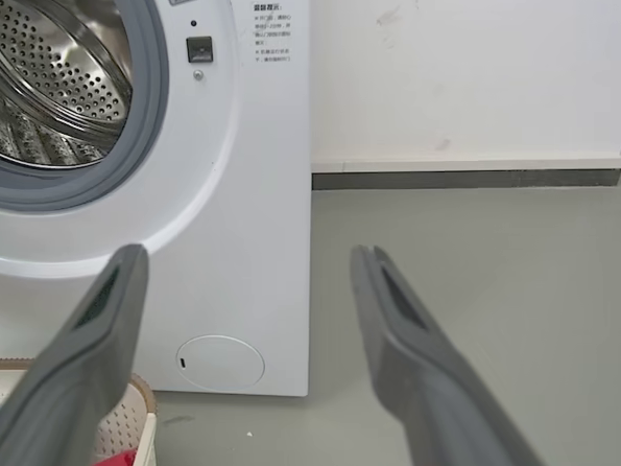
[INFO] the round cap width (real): 11.2 centimeters
